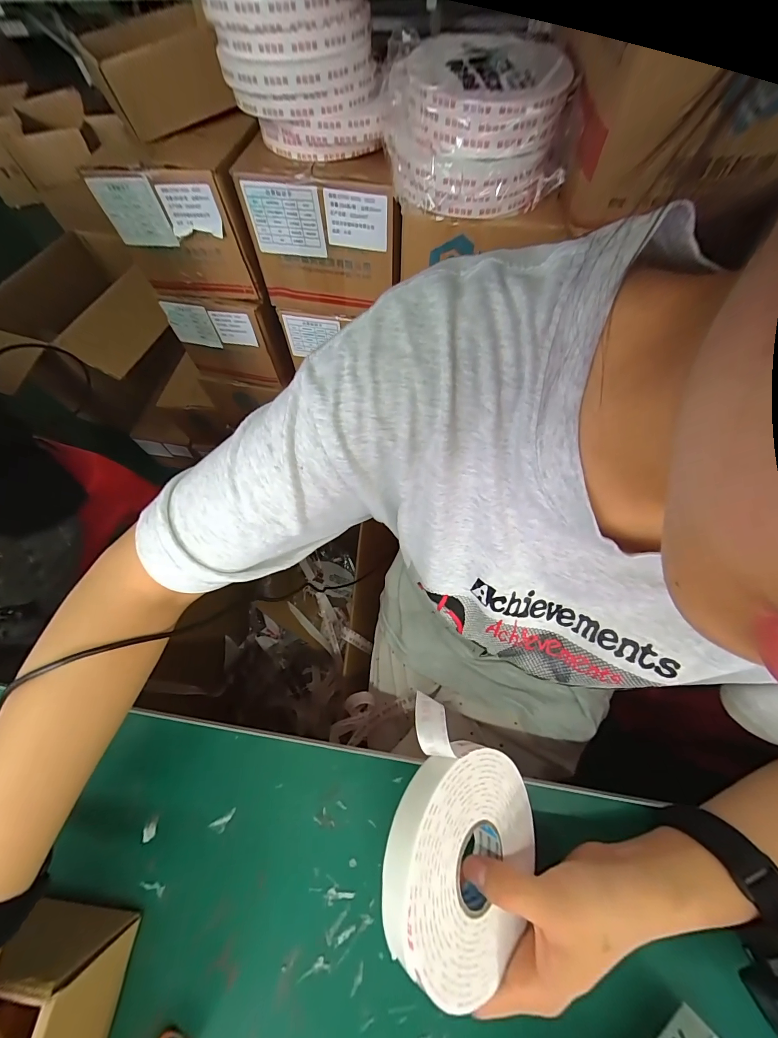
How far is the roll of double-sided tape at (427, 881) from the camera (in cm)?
21.2
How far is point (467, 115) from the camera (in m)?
0.347
